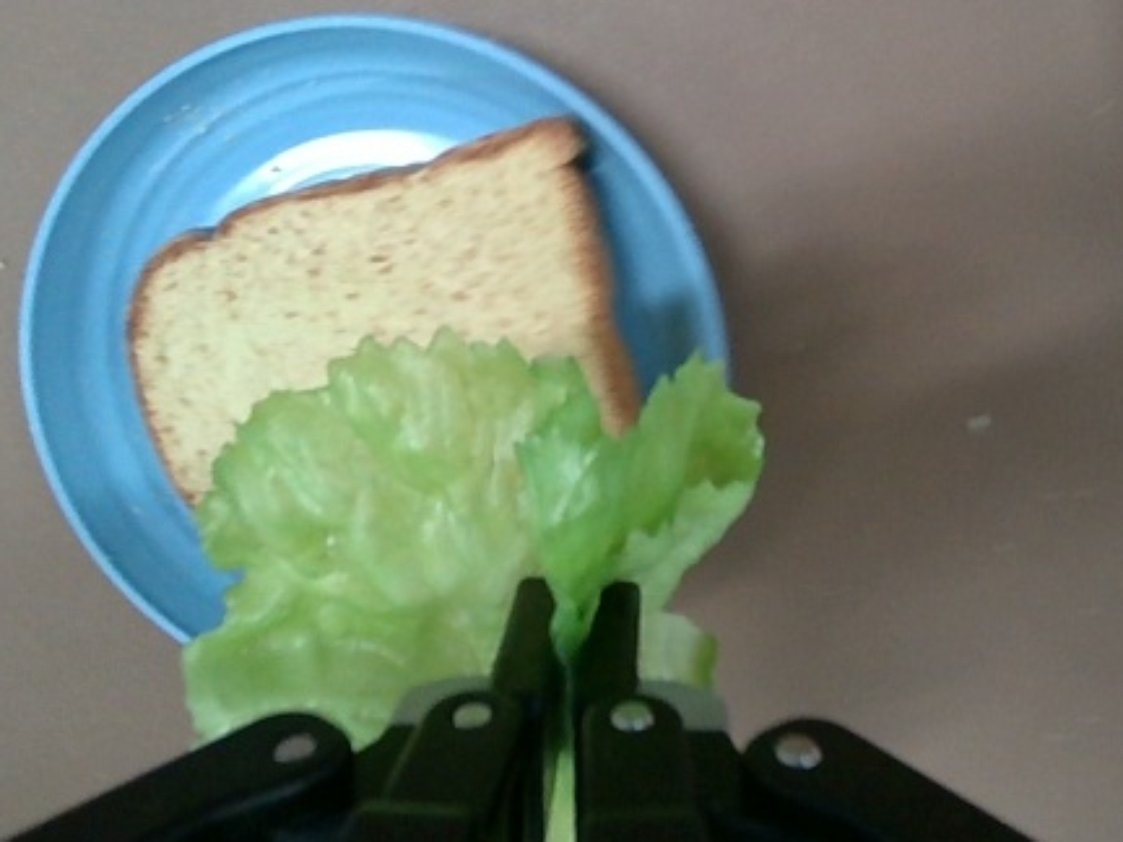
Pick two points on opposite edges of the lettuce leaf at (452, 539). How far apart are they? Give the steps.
True size ≈ 9.2 cm
Edge pixels: (202, 527), (703, 552)
Apparent size = sqrt((703 - 202)^2 + (552 - 527)^2) = 502 px
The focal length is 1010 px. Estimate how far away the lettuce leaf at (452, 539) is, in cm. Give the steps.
Distance from the camera = focal length * true size / apparent size = 1010 * 9.2 / 502 = 18.5 cm
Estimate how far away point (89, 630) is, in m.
0.33
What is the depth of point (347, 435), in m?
0.18
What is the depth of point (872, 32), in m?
0.28
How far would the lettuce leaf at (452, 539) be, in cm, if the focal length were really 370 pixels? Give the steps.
Distance from the camera = focal length * true size / apparent size = 370 * 9.2 / 502 = 6.8 cm
